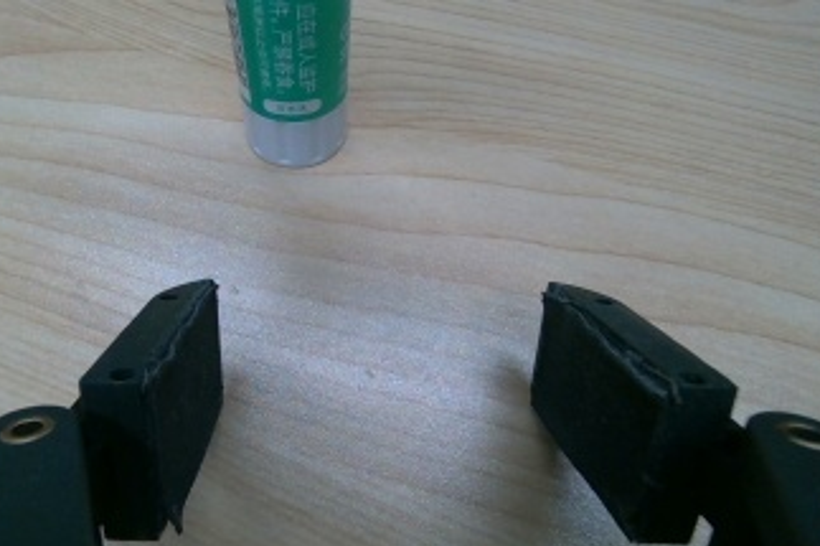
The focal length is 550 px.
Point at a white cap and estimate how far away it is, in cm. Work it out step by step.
Position in the image: (293, 146)
Edge pixels: (248, 138), (347, 133)
Apparent size = sqrt((347 - 248)^2 + (138 - 133)^2) = 99 px
True size ≈ 2.3 cm
Depth = focal length * true size / apparent size = 550 * 2.3 / 99 = 12.8 cm
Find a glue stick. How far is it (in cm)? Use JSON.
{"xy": [293, 31], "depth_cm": 10.3}
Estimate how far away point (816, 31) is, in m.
0.160
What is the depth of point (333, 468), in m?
0.099
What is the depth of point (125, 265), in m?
0.120
